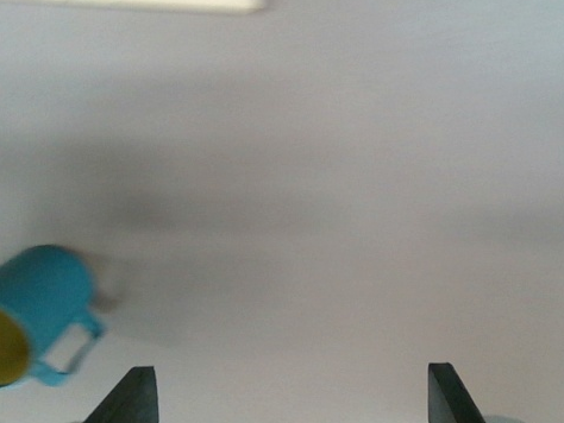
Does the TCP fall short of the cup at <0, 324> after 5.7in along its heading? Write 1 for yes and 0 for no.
1
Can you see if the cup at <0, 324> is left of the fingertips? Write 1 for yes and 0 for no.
1
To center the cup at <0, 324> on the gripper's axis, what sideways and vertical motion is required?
10.0in left / 2.5in down
